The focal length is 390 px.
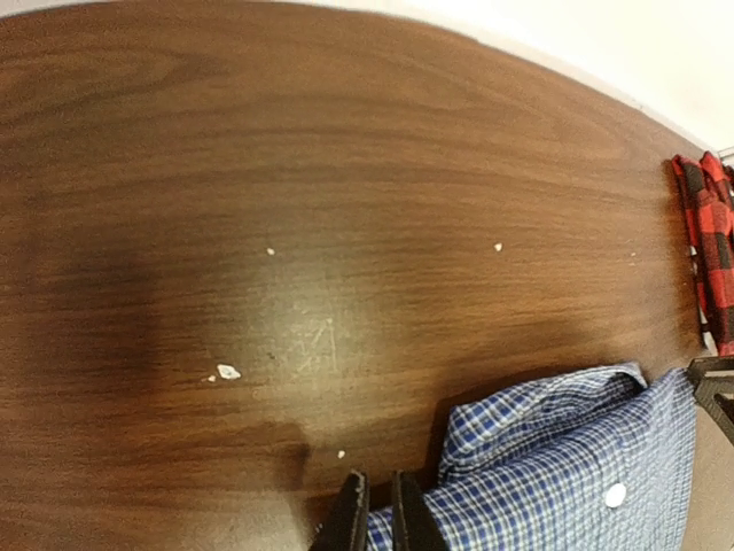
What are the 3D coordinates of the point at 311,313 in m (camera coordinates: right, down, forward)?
(-0.025, 0.010, 0.146)

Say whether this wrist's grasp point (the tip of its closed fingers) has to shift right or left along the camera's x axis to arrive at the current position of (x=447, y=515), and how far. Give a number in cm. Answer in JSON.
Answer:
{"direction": "right", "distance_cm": 2.6}

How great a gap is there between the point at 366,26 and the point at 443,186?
0.097 meters

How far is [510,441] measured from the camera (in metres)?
0.160

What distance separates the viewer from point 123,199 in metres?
0.120

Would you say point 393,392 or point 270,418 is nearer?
point 270,418

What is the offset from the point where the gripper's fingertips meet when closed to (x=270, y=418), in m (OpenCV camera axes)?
(-0.041, -0.004, 0.042)

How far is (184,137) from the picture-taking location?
0.432 feet

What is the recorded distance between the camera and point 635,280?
0.244 m

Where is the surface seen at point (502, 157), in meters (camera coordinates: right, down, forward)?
(0.070, -0.071, 0.197)

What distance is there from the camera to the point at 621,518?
15.8cm

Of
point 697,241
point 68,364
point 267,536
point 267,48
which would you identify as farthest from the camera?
point 697,241

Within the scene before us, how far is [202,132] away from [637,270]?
11.51 inches

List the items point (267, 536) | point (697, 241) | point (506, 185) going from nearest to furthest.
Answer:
point (267, 536) → point (506, 185) → point (697, 241)

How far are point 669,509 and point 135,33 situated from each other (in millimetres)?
429

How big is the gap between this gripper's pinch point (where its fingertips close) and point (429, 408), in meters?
0.072

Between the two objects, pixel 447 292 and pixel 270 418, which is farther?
pixel 447 292

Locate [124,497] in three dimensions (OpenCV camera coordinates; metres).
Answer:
(-0.094, 0.078, 0.108)

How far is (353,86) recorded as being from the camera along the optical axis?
16.5 centimetres

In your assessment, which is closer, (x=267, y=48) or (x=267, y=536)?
(x=267, y=536)

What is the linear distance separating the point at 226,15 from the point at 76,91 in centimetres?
7.7

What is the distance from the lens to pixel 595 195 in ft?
0.761

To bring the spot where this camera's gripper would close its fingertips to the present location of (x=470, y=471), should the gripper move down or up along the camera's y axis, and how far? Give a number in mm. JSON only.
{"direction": "down", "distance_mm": 25}

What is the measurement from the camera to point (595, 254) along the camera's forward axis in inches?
8.79

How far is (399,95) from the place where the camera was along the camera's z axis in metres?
0.174

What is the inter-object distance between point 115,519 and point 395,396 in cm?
12.5

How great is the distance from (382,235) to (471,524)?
0.403 feet
